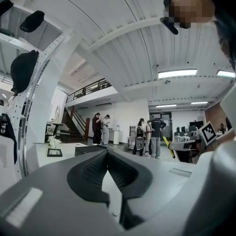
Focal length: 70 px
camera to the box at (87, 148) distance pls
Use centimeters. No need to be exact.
roughly 50 centimeters
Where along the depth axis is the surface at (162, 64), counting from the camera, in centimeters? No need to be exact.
roughly 165 centimeters
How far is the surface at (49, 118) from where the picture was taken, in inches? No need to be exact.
roughly 93 inches
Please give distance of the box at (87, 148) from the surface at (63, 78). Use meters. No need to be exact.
roughly 7.14 meters
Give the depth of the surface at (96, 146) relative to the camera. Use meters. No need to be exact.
roughly 0.60 meters
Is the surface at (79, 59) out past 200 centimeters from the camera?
yes
